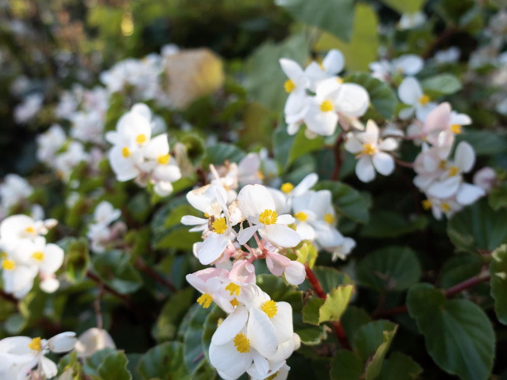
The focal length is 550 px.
Q: Tell me by how much the white flower cluster seen at x=142, y=151 is farther from the camera than the red stem seen at x=323, y=296. (in mm) Use a full sentence.
A: Along the depth axis, the white flower cluster seen at x=142, y=151 lies beyond the red stem seen at x=323, y=296 by 44 mm.
Q: From where this photo was taken, how far away is the white flower with yellow center seen at x=264, y=218? (in mm) Use a full sentence.
A: The range from the camera to the white flower with yellow center seen at x=264, y=218 is 235 mm.
Q: How far off is the green leaf seen at x=271, y=70 from whoever took this picture? (in mm) Use a full sentence.
A: In this image, the depth of the green leaf seen at x=271, y=70 is roughly 507 mm.
Q: Quick one: depth of the round green leaf seen at x=389, y=269? (in mm) Use a full sentence.
A: The round green leaf seen at x=389, y=269 sits 343 mm from the camera.
Q: Tell me if the point at x=226, y=296 is nearer to the camera than 100 mm.
A: No.
Q: Along the viewing direction, how far away is the point at x=382, y=264? (in mm) Use a full sentence.
A: From the lens, the point at x=382, y=264 is about 347 mm away.
